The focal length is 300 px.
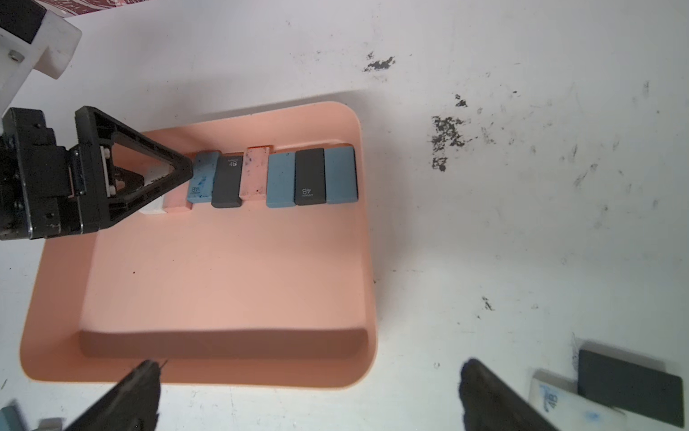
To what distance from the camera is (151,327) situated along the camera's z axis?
242 mm

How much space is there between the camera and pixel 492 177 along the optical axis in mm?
248

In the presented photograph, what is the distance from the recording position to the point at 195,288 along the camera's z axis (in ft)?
0.809

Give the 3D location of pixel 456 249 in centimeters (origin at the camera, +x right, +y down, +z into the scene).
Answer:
(8.1, 2.3, 23.7)

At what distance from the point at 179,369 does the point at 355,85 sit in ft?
0.866

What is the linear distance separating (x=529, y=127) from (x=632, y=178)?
72mm

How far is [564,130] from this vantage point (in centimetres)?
25.2

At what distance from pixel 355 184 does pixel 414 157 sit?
0.055 m

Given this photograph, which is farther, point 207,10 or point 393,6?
point 207,10

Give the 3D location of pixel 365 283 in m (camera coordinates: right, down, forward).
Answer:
(0.015, 0.047, 0.232)

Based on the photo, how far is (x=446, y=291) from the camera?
230 mm

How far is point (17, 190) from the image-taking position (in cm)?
15.3

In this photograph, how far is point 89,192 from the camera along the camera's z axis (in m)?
0.157

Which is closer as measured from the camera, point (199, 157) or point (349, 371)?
point (349, 371)

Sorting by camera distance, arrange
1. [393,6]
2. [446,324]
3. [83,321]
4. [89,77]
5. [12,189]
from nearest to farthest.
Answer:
[12,189] < [446,324] < [83,321] < [393,6] < [89,77]

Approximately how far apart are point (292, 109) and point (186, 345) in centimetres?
19.6

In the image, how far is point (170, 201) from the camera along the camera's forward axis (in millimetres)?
259

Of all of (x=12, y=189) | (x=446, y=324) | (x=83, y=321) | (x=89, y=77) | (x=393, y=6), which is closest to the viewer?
(x=12, y=189)

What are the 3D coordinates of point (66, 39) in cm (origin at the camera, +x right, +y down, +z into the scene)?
(-18.1, -10.7, 17.4)

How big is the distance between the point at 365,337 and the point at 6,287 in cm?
35.4

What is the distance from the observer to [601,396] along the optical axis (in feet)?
0.653

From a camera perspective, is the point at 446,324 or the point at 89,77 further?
the point at 89,77

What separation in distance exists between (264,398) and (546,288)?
0.211 meters
